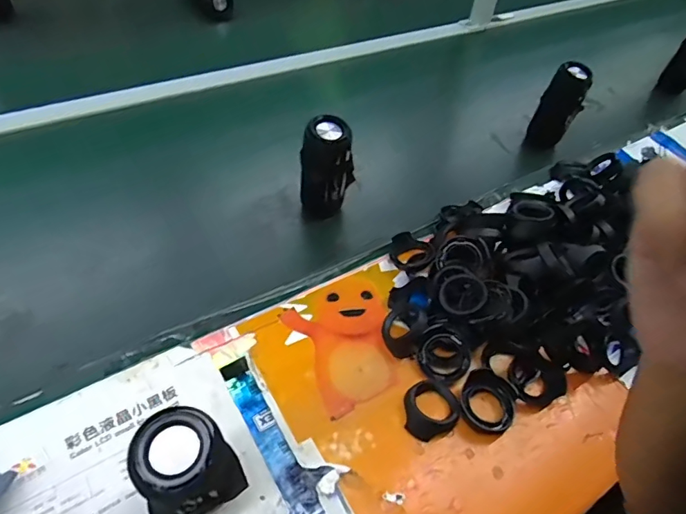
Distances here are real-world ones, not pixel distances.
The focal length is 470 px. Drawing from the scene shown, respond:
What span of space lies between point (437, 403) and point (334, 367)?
0.411ft

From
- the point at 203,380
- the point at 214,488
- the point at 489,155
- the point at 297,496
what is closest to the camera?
the point at 214,488

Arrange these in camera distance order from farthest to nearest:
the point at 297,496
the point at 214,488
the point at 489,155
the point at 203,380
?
the point at 489,155
the point at 203,380
the point at 297,496
the point at 214,488

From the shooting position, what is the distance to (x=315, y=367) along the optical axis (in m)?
0.55

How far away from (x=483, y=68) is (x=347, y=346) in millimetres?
797

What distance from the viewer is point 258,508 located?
0.45 m

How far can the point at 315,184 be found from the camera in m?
0.67

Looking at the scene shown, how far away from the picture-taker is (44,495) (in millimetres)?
453

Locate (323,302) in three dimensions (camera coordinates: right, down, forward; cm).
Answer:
(-2.5, 5.8, 60.8)

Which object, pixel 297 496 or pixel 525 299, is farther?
pixel 525 299

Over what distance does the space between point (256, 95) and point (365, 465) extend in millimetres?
739

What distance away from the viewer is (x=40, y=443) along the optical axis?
481mm

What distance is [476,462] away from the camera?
1.622ft

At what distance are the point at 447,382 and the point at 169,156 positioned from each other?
0.72 m

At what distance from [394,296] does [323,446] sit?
0.21 m

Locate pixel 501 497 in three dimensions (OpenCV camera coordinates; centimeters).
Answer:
(16.1, 24.4, 47.2)

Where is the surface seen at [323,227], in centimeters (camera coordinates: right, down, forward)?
(-2.9, -4.5, 73.0)

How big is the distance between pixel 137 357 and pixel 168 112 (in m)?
0.57

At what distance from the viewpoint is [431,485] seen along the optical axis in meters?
0.47

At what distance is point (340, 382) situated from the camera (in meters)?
0.54

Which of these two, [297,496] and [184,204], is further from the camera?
[184,204]

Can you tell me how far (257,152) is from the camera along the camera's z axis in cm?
98.3
